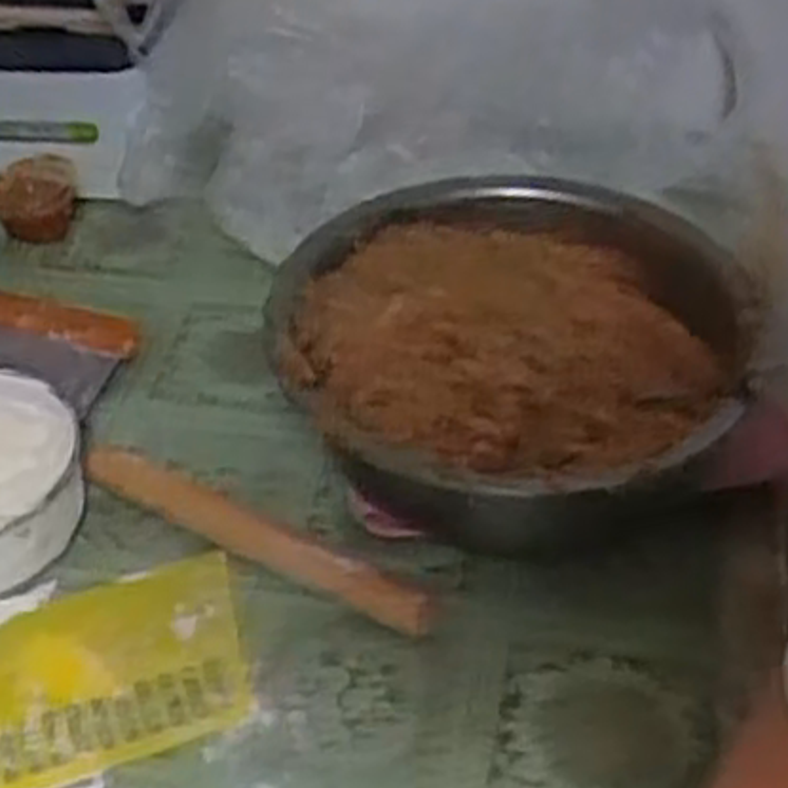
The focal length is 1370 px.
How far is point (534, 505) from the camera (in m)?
0.74
